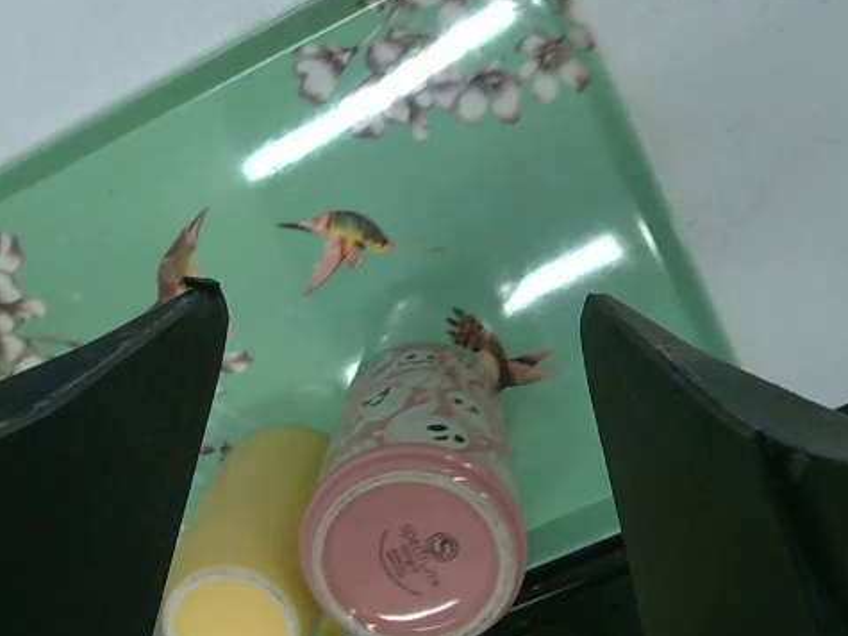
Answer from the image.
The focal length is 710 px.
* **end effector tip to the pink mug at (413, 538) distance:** 5.8 inches.
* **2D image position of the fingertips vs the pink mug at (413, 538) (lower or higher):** Higher.
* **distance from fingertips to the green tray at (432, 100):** 8.3 inches.
